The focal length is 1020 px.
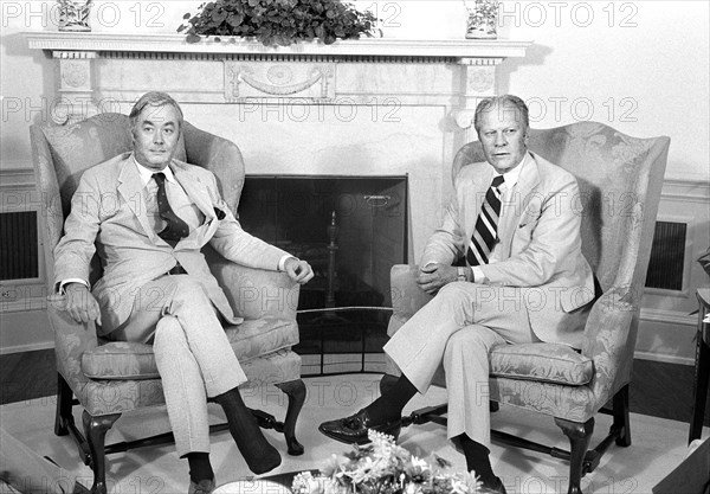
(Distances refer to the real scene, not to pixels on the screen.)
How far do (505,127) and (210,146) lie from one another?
1.18 metres

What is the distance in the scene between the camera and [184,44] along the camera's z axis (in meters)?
4.61

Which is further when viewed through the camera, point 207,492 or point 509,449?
point 509,449

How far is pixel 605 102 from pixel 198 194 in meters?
2.30

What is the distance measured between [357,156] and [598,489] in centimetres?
219

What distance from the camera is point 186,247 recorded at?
360cm

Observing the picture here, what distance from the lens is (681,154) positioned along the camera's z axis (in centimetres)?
492

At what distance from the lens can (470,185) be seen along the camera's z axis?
3779 mm

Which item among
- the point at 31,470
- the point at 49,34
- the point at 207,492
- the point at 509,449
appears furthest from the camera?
the point at 49,34

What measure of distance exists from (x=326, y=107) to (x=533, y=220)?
1637 millimetres

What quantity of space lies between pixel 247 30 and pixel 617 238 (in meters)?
1.96

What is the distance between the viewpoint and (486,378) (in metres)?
3.31

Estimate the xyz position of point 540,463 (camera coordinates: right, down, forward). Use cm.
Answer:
(65, 77, 360)

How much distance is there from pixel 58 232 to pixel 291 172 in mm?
1663

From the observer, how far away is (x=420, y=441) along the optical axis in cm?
378

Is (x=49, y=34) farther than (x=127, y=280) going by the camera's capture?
Yes

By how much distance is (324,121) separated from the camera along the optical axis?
195 inches

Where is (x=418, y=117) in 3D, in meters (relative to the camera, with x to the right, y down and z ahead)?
(0.31, -0.63, 5.00)

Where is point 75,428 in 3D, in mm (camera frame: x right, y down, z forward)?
(-999, 646, 3631)

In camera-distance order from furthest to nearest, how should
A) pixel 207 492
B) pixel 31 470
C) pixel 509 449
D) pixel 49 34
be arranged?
pixel 49 34
pixel 509 449
pixel 207 492
pixel 31 470

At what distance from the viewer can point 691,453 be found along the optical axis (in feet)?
7.49

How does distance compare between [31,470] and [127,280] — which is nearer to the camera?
[31,470]

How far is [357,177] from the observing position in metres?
5.00
